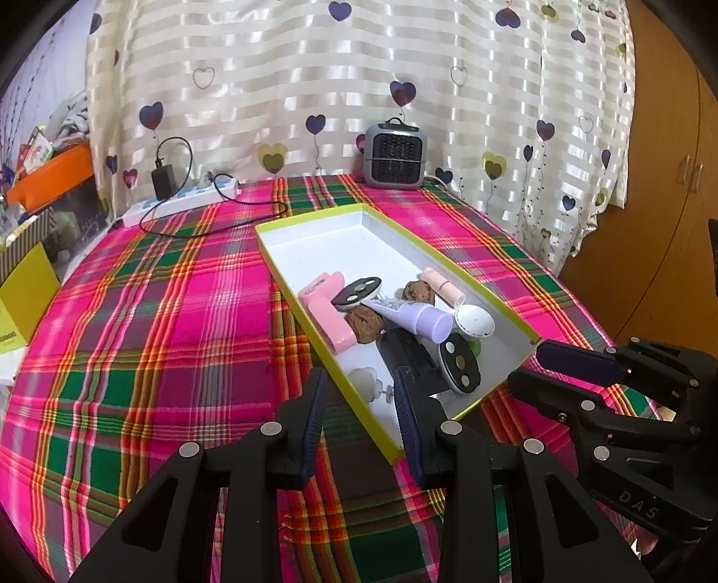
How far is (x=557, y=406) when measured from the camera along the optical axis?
0.095 m

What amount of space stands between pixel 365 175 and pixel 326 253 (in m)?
0.271

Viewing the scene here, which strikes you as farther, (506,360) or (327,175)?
(327,175)

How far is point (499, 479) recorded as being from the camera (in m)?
0.061

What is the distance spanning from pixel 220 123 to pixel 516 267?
594 millimetres

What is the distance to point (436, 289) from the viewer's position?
0.861 feet

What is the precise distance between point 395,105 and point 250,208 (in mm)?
386

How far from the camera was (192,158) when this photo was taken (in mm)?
433

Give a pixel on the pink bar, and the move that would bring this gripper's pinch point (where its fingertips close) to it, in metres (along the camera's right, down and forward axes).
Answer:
[330,319], offset (-0.021, -0.025, 0.076)

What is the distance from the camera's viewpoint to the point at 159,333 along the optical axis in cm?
21.2

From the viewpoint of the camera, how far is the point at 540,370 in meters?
0.188

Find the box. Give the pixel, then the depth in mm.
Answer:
(465, 278), 247 mm

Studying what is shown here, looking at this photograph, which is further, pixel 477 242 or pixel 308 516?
pixel 477 242

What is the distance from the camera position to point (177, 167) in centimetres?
44.2

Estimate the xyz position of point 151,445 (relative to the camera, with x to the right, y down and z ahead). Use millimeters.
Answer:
(-147, 99, 137)

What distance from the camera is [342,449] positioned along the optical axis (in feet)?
0.514

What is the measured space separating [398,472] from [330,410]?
0.061m

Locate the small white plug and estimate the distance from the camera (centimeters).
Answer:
(366,381), 18.7 centimeters

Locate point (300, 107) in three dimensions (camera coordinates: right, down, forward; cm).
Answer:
(-11.7, -39.8, 44.3)

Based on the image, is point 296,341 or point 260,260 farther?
point 260,260
